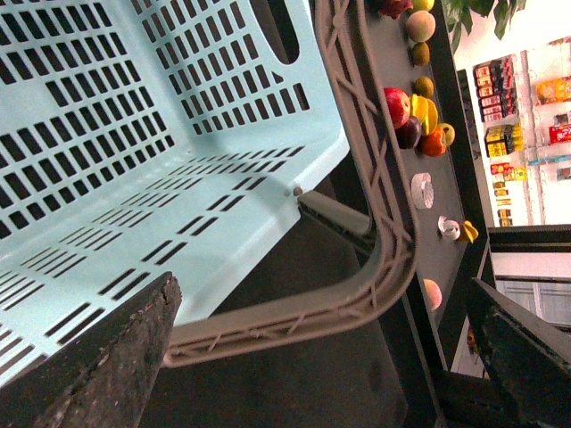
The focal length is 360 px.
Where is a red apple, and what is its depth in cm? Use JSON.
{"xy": [397, 98], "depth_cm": 78.6}
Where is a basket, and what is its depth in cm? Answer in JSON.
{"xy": [165, 125], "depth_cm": 39.1}
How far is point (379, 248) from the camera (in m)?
0.120
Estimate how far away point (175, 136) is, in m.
0.399
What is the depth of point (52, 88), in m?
0.307
